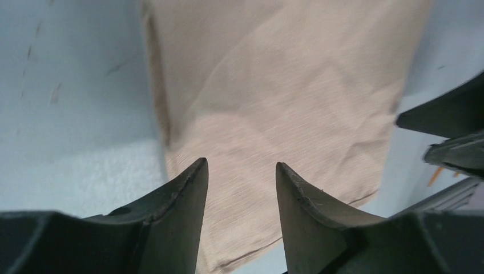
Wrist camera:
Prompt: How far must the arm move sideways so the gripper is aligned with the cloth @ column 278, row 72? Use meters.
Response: 0.028 m right or so.

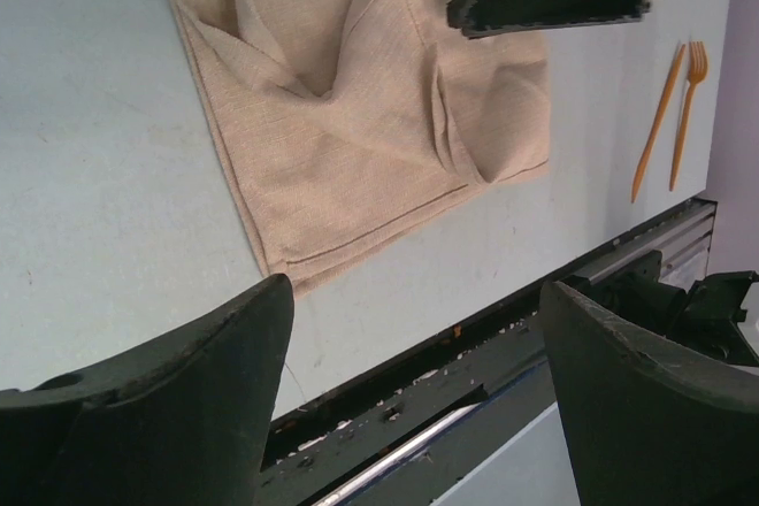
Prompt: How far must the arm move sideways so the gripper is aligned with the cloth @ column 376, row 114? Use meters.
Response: 0.022 m left or so.

